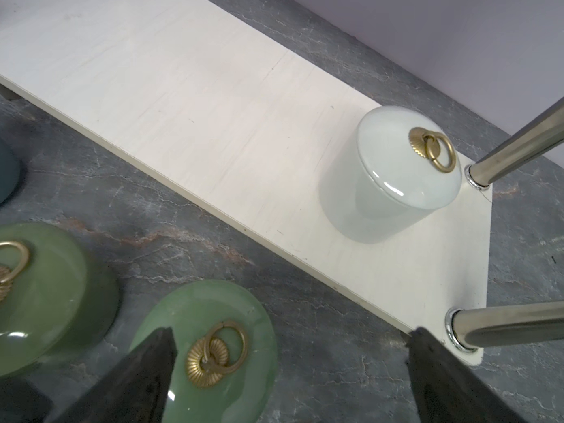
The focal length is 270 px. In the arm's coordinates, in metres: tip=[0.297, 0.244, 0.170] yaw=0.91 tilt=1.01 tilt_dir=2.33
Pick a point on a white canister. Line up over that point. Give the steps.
White canister: pixel (392, 178)
Going straight down, the gripper lands at: (260, 352)
Gap right in the picture ≈ 0.065 m
Gap up in the picture ≈ 0.083 m
Picture right, in the arm's axes = (cos(yaw), sin(yaw)) = (cos(0.91), sin(0.91)) = (0.614, 0.790)
Picture up, in the arm's axes = (-sin(yaw), cos(yaw)) = (-0.790, 0.614)
Move = gap right × picture right + gap up × picture up = 0.065 × (0.614, 0.790) + 0.083 × (-0.790, 0.614) = (-0.026, 0.102) m
New position = tip + move = (0.297, 0.244) + (-0.026, 0.102) = (0.271, 0.346) m
Distance to move = √((-0.026)² + 0.102²) = 0.105 m
Lined up already (within 0.02 m)? 0.105 ≥ 0.02, so no
